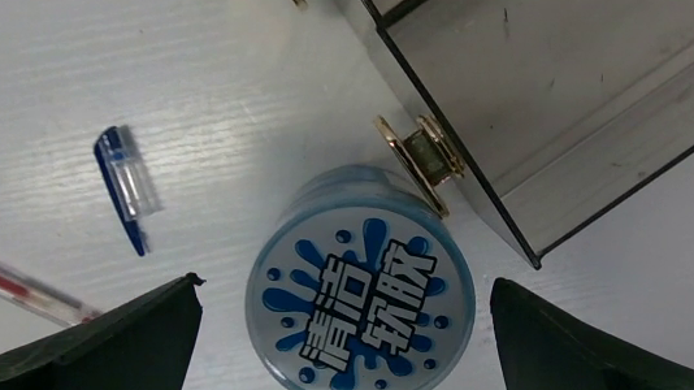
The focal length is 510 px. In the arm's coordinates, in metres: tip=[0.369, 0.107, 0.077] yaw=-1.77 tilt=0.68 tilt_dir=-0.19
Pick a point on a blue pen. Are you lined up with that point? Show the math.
Blue pen: pixel (116, 152)
Spot straight below the gripper: (343, 291)
Gap right in the image ≈ -0.090 m
Gap up in the image ≈ 0.037 m
Image right, in the arm's axes = (cos(yaw), sin(yaw)) = (cos(-1.77), sin(-1.77)) = (-0.198, -0.980)
Image up, in the arm's axes = (-sin(yaw), cos(yaw)) = (0.980, -0.198)
Move = gap right × image right + gap up × image up = -0.090 × (-0.198, -0.980) + 0.037 × (0.980, -0.198) = (0.054, 0.081) m
Target = tip + move = (0.369, 0.107) + (0.054, 0.081) = (0.423, 0.188) m
Length of the move = √(0.054² + 0.081²) = 0.097 m
Lined up (within 0.02 m)? 0.097 ≥ 0.02, so no
